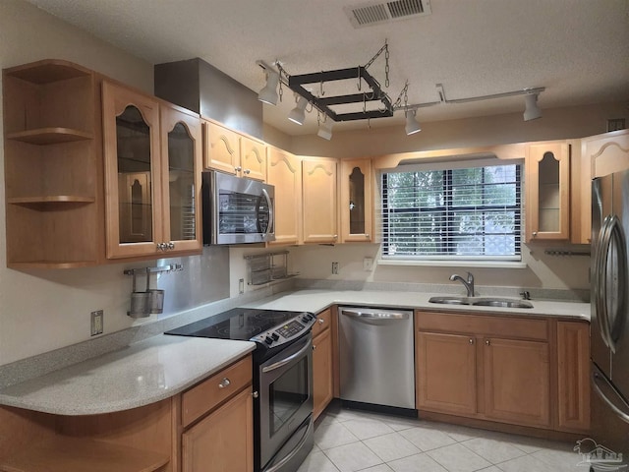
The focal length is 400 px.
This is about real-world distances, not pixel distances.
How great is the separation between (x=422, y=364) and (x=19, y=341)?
260cm

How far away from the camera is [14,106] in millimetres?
1654

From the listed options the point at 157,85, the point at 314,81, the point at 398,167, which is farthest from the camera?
the point at 398,167

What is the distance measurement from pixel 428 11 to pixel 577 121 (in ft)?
7.15

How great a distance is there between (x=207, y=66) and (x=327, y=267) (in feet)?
7.48

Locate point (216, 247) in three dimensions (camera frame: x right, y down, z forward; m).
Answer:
(-0.69, 0.08, 2.84)

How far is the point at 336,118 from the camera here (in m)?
2.65

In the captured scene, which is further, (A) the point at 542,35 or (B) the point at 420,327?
(B) the point at 420,327

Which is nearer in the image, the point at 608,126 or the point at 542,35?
the point at 542,35

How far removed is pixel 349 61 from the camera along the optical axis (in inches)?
94.4

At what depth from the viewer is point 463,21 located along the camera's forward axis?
193cm

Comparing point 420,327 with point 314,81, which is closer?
point 314,81

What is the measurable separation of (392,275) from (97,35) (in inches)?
116

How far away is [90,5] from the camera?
1751 millimetres

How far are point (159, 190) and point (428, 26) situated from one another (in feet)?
5.07

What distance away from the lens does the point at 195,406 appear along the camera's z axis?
1657 millimetres

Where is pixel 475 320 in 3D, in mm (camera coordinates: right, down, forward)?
(1196, 625, 2982)

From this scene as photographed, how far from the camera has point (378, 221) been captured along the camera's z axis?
3854 millimetres

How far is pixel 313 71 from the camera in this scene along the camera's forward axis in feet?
8.36

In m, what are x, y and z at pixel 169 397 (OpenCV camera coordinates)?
(-0.56, 0.63, 1.55)

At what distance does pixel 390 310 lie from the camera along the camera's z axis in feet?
10.5

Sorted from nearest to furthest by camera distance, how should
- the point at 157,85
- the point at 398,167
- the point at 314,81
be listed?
the point at 314,81, the point at 157,85, the point at 398,167

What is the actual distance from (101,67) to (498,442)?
344 centimetres
